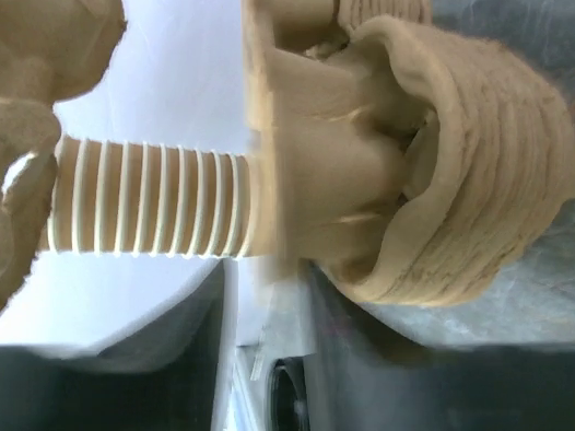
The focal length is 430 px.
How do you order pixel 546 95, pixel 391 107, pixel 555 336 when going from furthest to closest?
1. pixel 555 336
2. pixel 391 107
3. pixel 546 95

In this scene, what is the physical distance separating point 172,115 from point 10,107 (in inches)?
13.98

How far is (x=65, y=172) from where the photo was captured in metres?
0.136

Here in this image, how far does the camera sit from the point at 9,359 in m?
0.033

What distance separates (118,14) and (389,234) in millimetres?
152

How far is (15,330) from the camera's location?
53.5 cm

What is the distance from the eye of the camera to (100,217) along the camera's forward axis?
14.0 cm

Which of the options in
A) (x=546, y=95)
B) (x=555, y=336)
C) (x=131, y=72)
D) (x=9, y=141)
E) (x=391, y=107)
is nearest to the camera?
(x=9, y=141)

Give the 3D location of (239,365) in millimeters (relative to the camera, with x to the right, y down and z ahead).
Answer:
(-72, 227, 648)

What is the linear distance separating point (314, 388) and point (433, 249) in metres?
0.069

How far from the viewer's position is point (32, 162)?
13.3 centimetres

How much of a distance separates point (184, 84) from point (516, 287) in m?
0.379

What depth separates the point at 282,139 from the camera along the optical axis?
138 millimetres

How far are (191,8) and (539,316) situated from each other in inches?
15.96

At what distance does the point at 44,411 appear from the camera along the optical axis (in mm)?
31

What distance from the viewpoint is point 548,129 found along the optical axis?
0.142 m

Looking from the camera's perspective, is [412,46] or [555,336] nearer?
[412,46]

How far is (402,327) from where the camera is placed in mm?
289

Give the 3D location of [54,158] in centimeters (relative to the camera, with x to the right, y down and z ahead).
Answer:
(-7.6, -1.9, 13.6)

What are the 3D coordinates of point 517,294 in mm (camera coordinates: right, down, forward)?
(111, 38, 209)

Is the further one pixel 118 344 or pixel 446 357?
pixel 118 344

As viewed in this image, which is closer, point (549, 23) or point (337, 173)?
point (337, 173)

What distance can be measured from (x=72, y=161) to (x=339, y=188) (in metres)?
0.088
